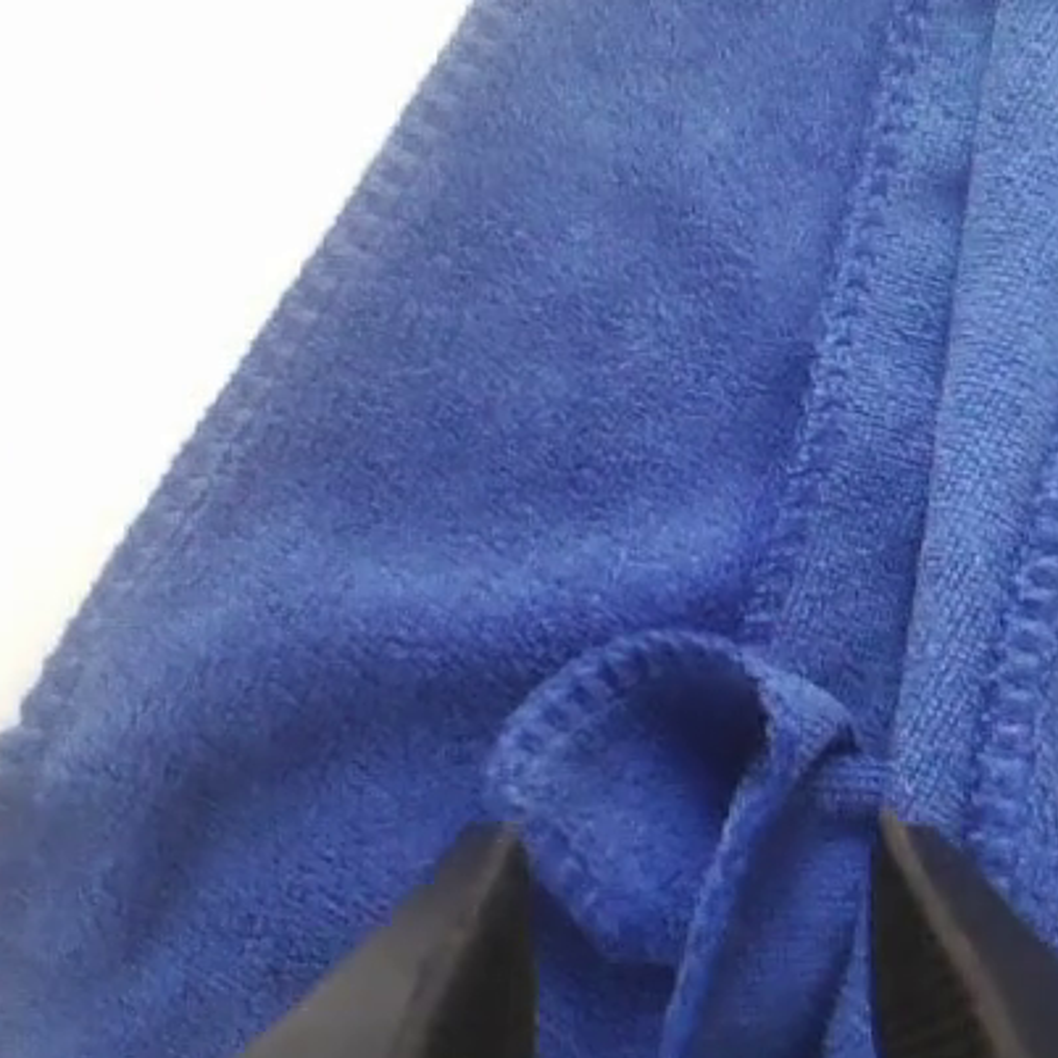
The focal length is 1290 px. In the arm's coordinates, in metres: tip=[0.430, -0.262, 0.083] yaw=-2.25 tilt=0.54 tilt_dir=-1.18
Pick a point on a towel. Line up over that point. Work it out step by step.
Towel: pixel (782, 422)
Going straight down, the gripper lands at: (616, 874)
Gap right in the picture ≈ 0.024 m
Gap up in the picture ≈ 0.058 m
Picture right, in the arm's axes = (cos(yaw), sin(yaw)) = (cos(-2.25), sin(-2.25)) = (-0.628, -0.778)
Picture up, in the arm's axes = (-sin(yaw), cos(yaw)) = (0.778, -0.628)
Move = gap right * picture right + gap up * picture up = 0.024 * (-0.628, -0.778) + 0.058 * (0.778, -0.628) = (0.030, -0.055) m
Target = tip + move = (0.430, -0.262) + (0.030, -0.055) = (0.460, -0.317) m
Length of the move = sqrt(0.030^2 + (-0.055)^2) = 0.063 m
Already lined up (within 0.02 m)? 0.063 >= 0.02, so no
